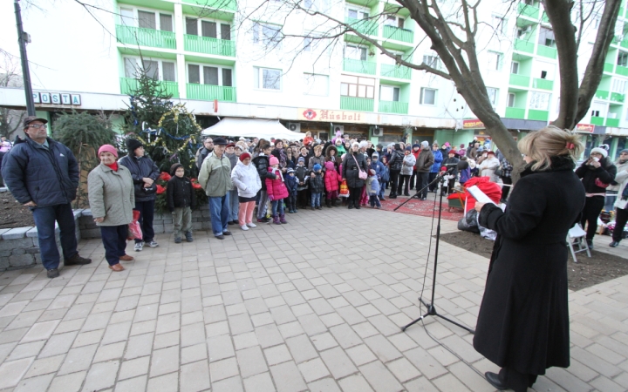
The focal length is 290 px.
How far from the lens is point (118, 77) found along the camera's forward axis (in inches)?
614

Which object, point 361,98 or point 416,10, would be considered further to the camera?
point 361,98

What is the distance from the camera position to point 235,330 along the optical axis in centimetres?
284

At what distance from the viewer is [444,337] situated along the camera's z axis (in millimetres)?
2814

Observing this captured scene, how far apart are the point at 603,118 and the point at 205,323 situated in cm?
4231

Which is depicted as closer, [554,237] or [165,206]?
[554,237]

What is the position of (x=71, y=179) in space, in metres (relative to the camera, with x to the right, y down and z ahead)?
(-3.42, -0.23, 4.13)

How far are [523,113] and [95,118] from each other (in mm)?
31112

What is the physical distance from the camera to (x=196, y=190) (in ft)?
19.6

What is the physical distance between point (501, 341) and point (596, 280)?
3.40 meters

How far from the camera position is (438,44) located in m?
3.98

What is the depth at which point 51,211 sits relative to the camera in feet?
12.7

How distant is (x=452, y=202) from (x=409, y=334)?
21.9ft

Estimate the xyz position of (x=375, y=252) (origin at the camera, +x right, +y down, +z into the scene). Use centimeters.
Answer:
(106, 97, 503)

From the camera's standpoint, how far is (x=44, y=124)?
12.6 feet

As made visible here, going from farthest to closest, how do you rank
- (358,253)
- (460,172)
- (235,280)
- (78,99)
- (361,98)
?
(361,98) > (78,99) > (460,172) > (358,253) > (235,280)

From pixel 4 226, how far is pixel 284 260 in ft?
14.4

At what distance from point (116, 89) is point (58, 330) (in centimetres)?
1667

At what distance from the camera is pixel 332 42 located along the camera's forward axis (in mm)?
6332

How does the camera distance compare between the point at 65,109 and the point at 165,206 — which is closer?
the point at 165,206

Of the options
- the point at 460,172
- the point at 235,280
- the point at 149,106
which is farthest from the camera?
the point at 460,172

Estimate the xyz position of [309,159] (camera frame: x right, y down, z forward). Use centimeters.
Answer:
(-14, -104, 842)

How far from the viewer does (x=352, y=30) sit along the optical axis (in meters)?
5.68
